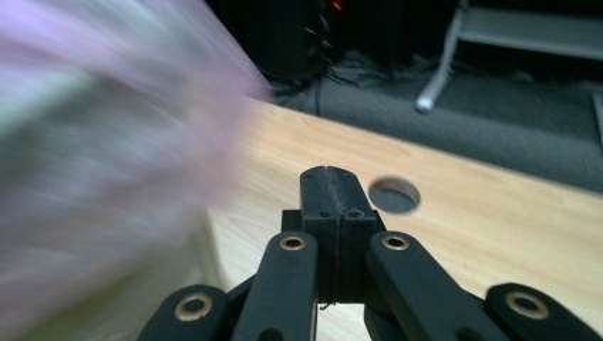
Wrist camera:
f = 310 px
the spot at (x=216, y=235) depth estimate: 0.272 meters
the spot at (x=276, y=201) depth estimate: 0.298 meters
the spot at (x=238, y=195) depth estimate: 0.305 meters
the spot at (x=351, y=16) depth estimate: 1.783 meters
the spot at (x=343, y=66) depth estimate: 1.891 meters
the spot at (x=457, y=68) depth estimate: 1.778 meters
